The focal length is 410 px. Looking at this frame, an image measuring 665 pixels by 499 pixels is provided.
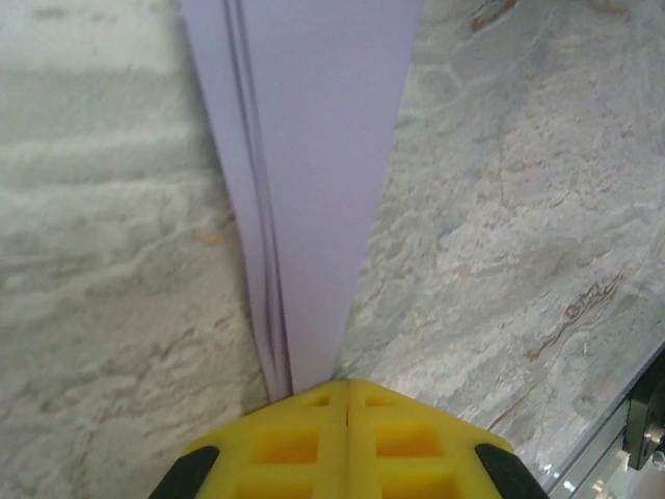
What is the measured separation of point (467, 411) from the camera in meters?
0.130

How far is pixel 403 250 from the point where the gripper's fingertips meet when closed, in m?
0.038

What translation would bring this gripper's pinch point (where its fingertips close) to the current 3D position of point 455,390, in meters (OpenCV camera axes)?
(0.034, 0.008, 0.030)

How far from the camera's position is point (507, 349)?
13.7 centimetres

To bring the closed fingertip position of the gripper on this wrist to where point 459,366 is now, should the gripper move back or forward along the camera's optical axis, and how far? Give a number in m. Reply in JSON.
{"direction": "forward", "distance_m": 0.028}

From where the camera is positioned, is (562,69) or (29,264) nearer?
(29,264)

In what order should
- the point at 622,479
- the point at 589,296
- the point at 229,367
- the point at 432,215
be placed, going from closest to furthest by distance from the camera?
1. the point at 229,367
2. the point at 432,215
3. the point at 589,296
4. the point at 622,479

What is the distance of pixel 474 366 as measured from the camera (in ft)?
0.414

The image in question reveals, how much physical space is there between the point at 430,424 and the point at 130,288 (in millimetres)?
54

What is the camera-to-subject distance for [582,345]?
0.176m

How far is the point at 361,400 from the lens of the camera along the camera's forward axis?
0.079 meters

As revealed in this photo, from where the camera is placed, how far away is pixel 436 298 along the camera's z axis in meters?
0.106

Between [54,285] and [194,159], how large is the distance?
0.086ft

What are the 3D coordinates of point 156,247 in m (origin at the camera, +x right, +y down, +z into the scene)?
(-0.028, 0.000, 0.062)

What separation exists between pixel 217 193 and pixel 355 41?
0.124 ft

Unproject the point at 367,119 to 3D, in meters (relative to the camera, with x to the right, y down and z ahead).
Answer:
(0.006, -0.026, 0.080)

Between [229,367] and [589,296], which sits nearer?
[229,367]

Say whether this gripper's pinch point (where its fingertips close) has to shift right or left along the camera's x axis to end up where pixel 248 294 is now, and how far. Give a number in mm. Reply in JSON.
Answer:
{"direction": "left", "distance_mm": 17}

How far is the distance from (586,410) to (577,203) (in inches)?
4.75

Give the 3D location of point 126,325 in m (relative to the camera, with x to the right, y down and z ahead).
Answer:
(-0.032, 0.012, 0.062)

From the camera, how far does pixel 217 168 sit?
6.4cm

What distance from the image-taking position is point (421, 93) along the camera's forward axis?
86 mm

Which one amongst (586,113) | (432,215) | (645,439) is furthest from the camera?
(645,439)

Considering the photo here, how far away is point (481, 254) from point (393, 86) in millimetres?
55

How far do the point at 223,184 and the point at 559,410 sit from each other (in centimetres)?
18.2

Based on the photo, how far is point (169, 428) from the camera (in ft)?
0.232

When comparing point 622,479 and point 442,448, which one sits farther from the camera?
point 622,479
